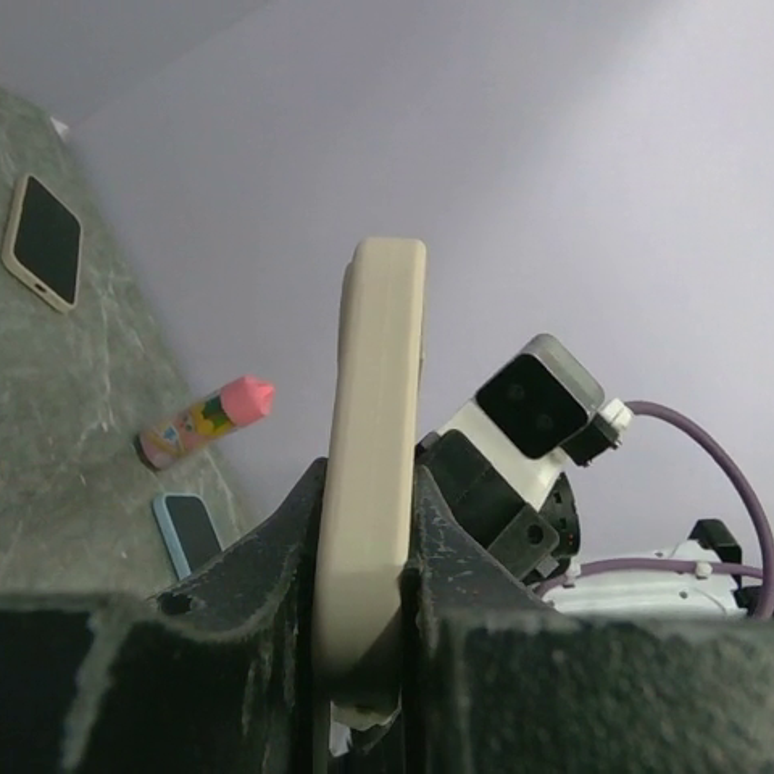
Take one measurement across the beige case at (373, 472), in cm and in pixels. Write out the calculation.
Physical size: about 1.2 cm
Edge pixels: (327, 469), (411, 475)
Size in the image = sqrt((411 - 327)^2 + (475 - 469)^2) = 84 px
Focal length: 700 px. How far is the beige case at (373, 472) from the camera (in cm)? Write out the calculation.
Depth = focal length * physical size / size in the image = 700 * 1.2 / 84 = 10.0 cm
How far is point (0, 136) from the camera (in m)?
0.678
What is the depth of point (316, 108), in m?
0.825
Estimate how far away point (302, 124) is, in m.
0.828
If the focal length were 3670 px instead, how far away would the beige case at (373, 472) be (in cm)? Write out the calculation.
Depth = focal length * physical size / size in the image = 3670 * 1.2 / 84 = 52.4 cm
